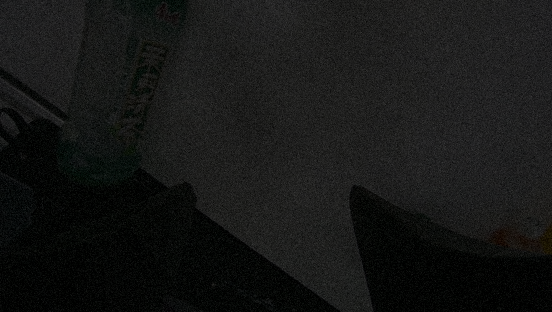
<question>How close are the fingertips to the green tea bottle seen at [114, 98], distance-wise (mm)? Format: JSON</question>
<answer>{"value_mm": 146}</answer>
